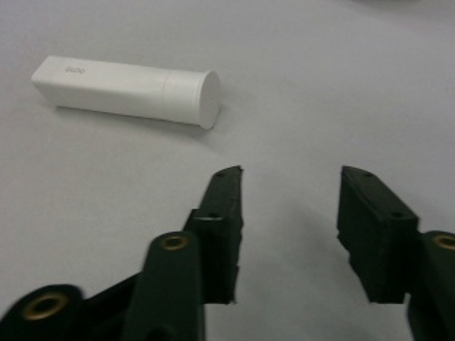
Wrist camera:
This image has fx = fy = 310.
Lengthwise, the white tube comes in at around 0.093 meters.
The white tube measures 0.024 meters across.
